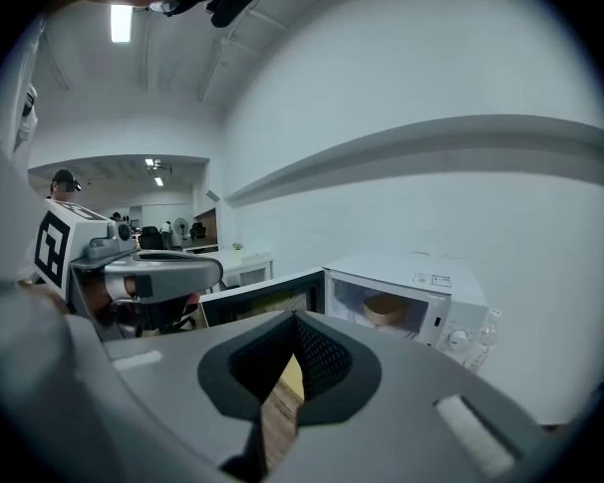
> For this image, determine the depth of the spot at (295,226).
a: 518.8 centimetres
b: 317.1 centimetres
c: 193.8 centimetres
d: 118.5 centimetres
d
> Do you think the spot at (381,264) or the spot at (186,148) is closer to the camera?
a: the spot at (381,264)
b: the spot at (186,148)
a
> How far is the spot at (320,222) from where the picture was taken?
a: 99.0 centimetres
b: 56.3 centimetres
c: 32.0 centimetres
a
